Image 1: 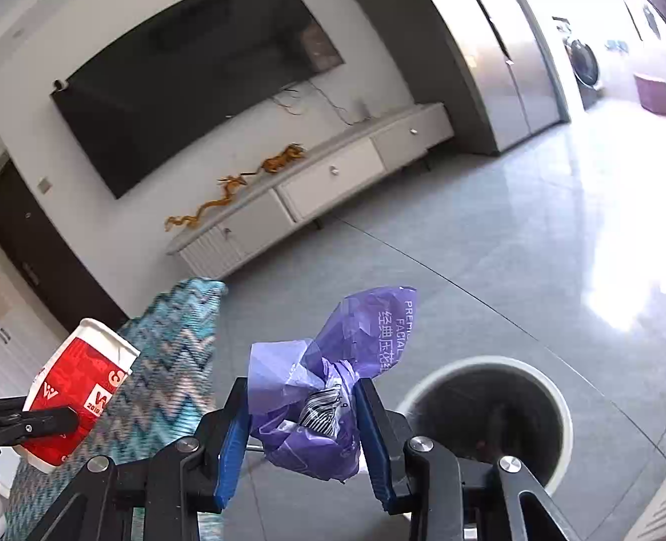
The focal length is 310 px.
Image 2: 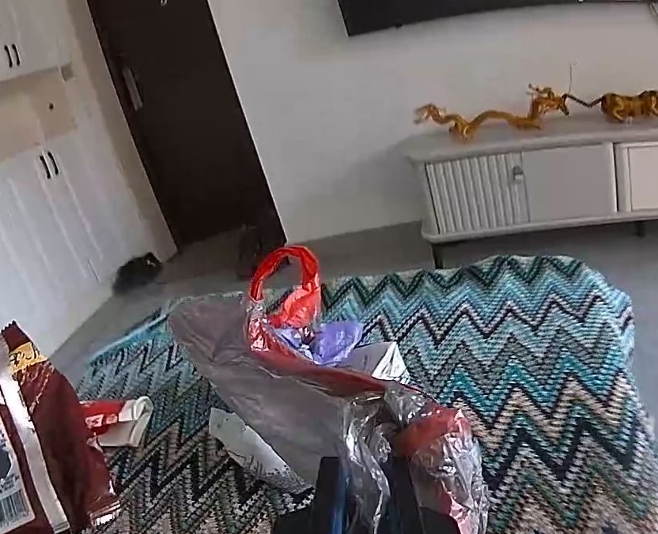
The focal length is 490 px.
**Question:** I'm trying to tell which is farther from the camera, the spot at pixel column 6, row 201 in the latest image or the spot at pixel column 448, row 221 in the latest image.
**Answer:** My answer is the spot at pixel column 6, row 201 in the latest image.

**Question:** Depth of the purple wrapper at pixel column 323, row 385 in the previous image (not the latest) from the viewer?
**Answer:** That's 10.4cm.

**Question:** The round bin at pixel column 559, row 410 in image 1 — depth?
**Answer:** Somewhere near 27.2cm.

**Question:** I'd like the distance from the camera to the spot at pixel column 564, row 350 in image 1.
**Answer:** About 56.3cm from the camera.

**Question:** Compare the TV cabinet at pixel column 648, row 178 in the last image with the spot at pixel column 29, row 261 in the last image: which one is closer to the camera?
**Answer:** The TV cabinet at pixel column 648, row 178 in the last image is the nearer one.

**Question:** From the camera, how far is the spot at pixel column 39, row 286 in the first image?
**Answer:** 179.9cm or so.

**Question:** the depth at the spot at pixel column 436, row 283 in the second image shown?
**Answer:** 51.2cm.

